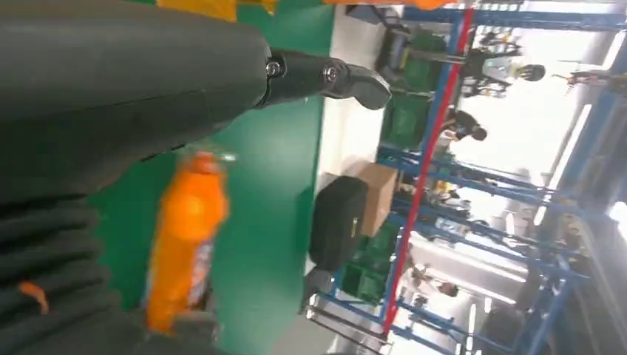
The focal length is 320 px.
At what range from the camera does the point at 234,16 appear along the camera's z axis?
18.27 inches

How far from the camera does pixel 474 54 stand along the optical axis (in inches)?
138.98

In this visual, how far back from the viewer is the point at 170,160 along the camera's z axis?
0.42 metres
